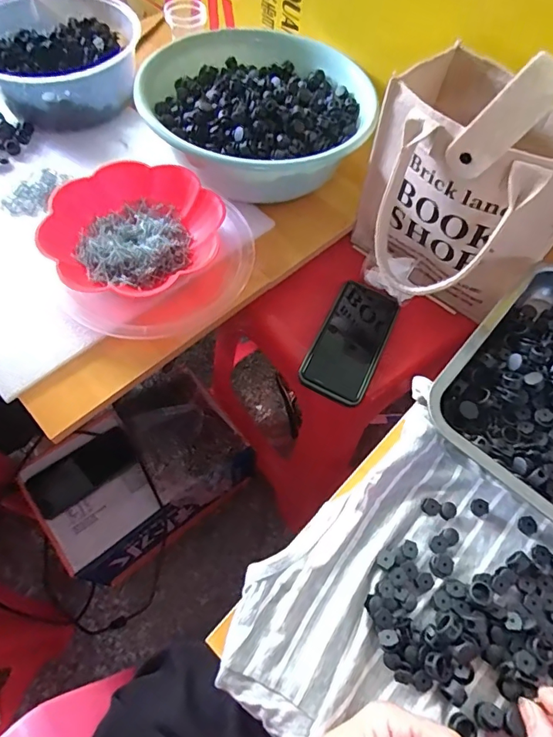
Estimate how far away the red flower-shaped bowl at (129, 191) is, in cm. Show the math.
Edges: (37, 229), (219, 229)
Real span ≈ 21.6 cm
Span in pixels = 219 - 37 = 182 px
Focal length ≈ 460 px
Depth = focal length · real span / span in pixels = 460 · 21.6 / 182 = 54.6 cm
